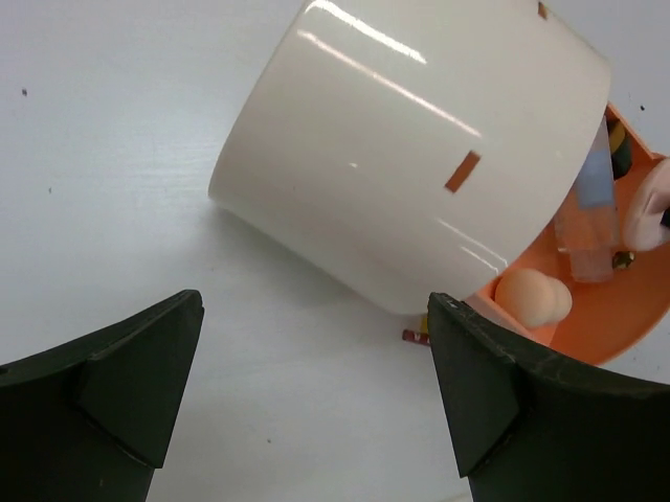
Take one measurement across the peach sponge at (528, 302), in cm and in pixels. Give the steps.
Real size ≈ 3.7 cm
Edge pixels: (515, 319), (550, 276)
Apparent size = √((550 - 515)² + (319 - 276)²) = 55 px
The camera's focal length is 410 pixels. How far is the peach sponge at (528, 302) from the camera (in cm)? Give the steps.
Depth = focal length × real size / apparent size = 410 × 3.7 / 55 = 27.6 cm
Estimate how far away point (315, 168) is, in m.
0.213
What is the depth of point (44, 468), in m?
0.071
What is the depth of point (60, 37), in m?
0.364
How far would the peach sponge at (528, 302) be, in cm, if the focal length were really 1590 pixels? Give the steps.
Depth = focal length × real size / apparent size = 1590 × 3.7 / 55 = 107.0 cm
